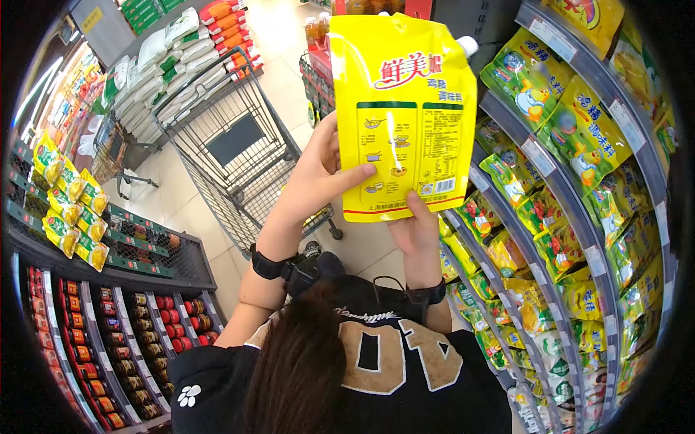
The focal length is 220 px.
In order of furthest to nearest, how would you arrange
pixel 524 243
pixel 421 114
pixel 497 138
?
pixel 497 138 → pixel 524 243 → pixel 421 114

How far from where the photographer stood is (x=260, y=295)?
287 mm

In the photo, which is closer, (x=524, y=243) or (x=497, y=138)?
(x=524, y=243)

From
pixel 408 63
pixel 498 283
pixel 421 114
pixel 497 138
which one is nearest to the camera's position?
pixel 408 63

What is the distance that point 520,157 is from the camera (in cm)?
39.4

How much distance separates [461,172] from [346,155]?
0.15 meters

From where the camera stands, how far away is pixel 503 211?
17.80 inches

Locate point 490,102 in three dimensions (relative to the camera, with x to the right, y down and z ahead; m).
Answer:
(0.273, -0.192, 0.323)

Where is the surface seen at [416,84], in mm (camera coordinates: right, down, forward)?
(69, -117, 188)

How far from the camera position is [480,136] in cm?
48.9

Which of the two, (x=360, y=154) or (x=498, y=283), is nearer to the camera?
(x=360, y=154)

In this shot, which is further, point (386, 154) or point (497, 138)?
point (497, 138)

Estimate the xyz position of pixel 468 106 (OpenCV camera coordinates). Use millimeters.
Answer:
(140, -112, 210)

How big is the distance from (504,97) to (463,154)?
195mm

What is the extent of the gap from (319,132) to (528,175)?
487 mm

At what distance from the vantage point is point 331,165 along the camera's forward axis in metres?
0.25

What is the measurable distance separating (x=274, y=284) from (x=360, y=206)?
0.554 feet

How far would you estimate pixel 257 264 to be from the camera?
0.886 ft

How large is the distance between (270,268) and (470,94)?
1.069ft

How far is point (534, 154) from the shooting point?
0.938ft

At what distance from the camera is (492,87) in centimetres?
30.0

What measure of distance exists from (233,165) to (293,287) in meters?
0.95

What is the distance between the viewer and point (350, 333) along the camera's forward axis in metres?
0.24
